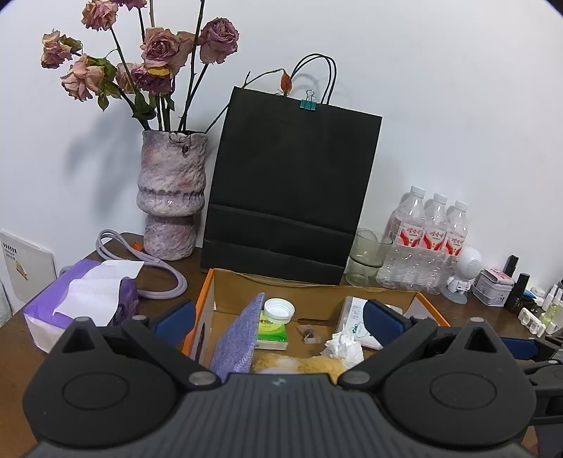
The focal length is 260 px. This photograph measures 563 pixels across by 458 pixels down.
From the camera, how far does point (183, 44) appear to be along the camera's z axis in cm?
27.0

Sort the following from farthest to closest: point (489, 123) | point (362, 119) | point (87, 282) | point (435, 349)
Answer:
point (489, 123)
point (362, 119)
point (87, 282)
point (435, 349)

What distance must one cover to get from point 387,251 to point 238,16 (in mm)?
590

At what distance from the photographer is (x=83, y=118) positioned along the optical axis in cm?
48.1

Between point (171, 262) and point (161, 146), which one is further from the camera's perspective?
point (171, 262)

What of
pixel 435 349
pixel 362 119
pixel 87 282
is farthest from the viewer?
pixel 362 119

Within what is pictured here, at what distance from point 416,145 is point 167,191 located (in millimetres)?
497

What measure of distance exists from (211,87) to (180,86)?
7.1 cm

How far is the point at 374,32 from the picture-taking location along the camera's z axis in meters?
0.399

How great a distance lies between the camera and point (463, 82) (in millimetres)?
415

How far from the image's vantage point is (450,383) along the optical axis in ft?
0.159

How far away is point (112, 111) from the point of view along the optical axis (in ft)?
1.571

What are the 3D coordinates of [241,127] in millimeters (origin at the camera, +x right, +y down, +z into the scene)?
(-60, -175, 392)

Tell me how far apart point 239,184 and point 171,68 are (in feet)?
0.705

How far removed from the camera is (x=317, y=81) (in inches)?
17.70

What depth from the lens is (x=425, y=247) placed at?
1.636 ft

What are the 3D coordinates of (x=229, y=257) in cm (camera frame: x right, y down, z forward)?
(-8.8, 3.6, 45.4)

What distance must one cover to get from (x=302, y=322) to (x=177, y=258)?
10.40 inches

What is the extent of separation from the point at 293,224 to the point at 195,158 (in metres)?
0.204

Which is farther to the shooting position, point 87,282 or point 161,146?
point 161,146

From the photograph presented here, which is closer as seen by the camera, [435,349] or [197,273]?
[435,349]

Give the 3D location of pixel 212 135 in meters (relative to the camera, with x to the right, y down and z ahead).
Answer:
(-0.132, -0.200, 0.479)

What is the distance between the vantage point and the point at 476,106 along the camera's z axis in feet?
1.415
